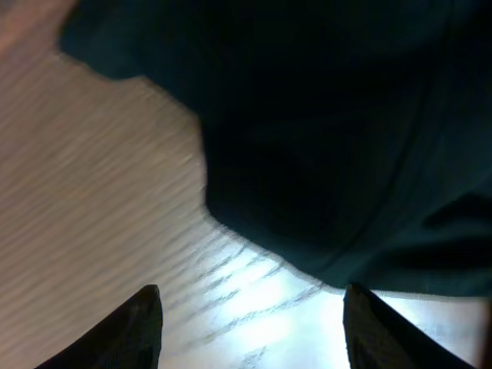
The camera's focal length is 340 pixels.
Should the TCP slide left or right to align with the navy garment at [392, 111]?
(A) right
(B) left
A
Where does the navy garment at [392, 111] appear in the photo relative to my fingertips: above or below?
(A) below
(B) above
B
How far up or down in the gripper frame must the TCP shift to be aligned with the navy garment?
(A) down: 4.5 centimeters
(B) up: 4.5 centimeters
B
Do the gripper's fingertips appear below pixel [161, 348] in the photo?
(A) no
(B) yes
A
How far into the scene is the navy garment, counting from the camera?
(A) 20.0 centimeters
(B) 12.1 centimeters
B
